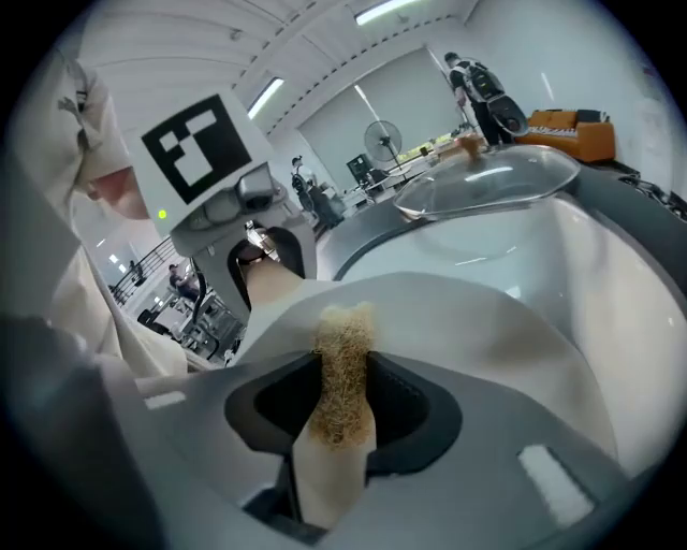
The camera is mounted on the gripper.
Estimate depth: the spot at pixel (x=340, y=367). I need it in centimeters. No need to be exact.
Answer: 10
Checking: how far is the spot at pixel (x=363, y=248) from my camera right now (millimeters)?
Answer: 255
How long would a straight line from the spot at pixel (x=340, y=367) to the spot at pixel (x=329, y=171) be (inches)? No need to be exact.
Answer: 174
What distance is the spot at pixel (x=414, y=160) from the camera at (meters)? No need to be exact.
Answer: 2.83
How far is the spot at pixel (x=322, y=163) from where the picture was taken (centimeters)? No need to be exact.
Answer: 356
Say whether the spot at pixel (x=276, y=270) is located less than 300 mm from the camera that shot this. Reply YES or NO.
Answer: YES.
